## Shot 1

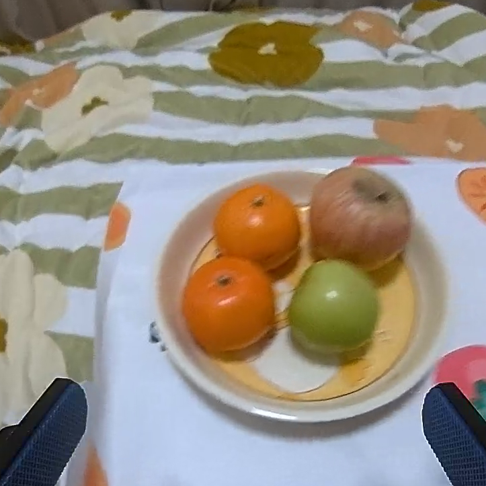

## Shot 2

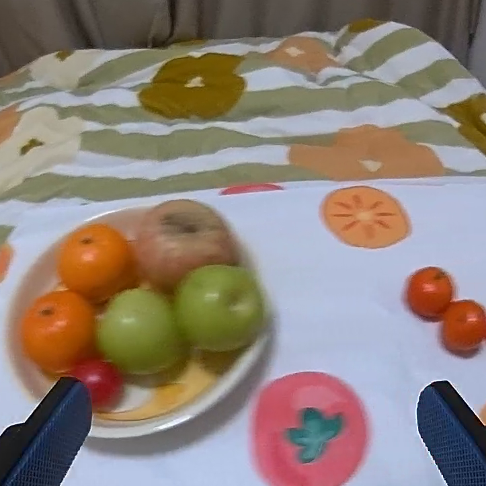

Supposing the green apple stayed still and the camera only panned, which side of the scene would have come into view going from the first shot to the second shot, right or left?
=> Right
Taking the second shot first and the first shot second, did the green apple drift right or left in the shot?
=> Right
